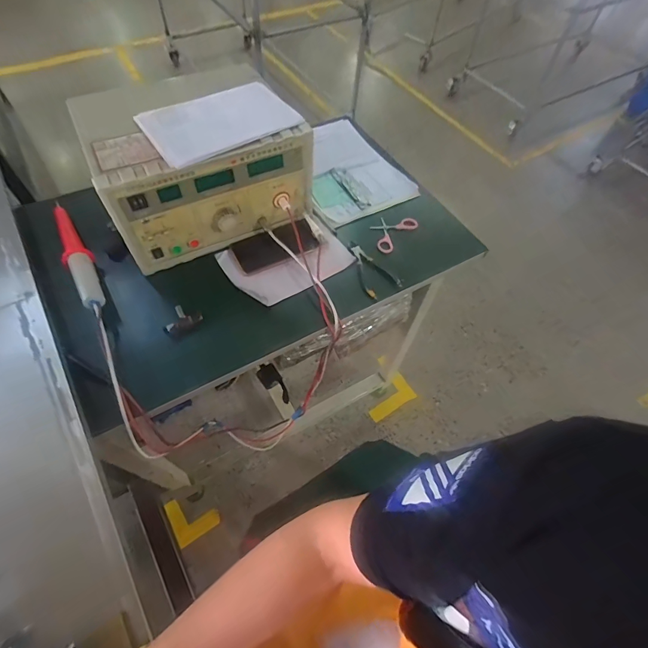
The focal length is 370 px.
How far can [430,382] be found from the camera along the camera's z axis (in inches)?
56.70

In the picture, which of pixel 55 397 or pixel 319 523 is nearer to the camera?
pixel 319 523

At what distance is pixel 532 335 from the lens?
1684mm

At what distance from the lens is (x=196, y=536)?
1.09 m

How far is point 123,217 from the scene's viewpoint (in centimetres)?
53.7

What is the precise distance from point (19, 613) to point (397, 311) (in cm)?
72.1

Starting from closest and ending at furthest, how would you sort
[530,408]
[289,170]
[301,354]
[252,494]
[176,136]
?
[176,136] → [289,170] → [301,354] → [252,494] → [530,408]

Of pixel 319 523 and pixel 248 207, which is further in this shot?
pixel 248 207

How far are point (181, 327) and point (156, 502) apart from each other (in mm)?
629

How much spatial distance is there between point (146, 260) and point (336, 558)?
0.52m

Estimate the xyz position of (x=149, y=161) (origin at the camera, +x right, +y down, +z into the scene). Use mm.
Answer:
(-244, -228, 522)

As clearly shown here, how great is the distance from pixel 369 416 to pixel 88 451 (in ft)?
3.38

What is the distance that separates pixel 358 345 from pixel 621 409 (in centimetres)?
142.9

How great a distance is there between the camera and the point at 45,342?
0.51 meters

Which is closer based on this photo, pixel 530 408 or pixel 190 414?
pixel 190 414

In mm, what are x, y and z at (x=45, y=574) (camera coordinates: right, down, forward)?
(-364, 327, 487)

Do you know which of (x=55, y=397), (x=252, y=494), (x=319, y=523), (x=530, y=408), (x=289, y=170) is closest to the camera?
(x=319, y=523)

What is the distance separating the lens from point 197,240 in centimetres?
63.8

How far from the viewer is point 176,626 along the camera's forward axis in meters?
0.29

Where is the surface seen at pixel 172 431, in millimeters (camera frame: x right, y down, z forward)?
(-479, 339, 1181)

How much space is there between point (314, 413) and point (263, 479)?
0.895 ft

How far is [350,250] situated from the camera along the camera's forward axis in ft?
2.24

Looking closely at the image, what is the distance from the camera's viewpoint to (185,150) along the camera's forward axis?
0.53m
